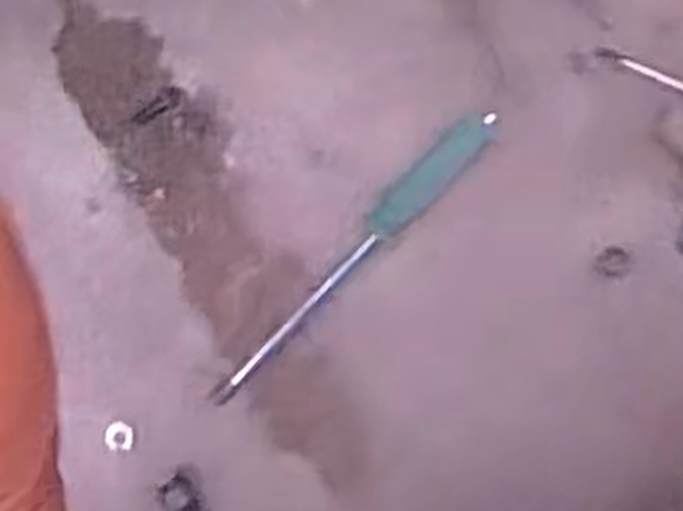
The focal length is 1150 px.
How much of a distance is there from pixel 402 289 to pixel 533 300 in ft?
0.27

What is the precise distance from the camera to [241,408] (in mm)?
760

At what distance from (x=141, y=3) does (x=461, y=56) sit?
0.22 m

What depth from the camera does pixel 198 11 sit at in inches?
30.82

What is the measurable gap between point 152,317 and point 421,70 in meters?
0.24

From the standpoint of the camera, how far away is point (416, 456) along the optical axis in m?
0.73

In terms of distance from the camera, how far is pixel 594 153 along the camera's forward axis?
73.0cm

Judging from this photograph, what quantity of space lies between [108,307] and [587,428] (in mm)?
324

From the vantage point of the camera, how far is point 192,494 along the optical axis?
75.1 centimetres

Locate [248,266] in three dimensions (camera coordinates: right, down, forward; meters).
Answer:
(-0.062, 0.007, 0.765)

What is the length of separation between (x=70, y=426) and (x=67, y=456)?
0.02 m

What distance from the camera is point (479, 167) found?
2.423ft

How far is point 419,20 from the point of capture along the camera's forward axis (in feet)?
2.50

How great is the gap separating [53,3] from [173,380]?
0.27m

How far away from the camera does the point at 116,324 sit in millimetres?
771

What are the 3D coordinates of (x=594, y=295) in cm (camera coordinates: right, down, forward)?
(15.9, 2.5, 73.3)

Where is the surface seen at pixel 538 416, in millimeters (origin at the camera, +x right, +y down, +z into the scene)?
(125, 102, 735)

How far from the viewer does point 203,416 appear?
761 mm
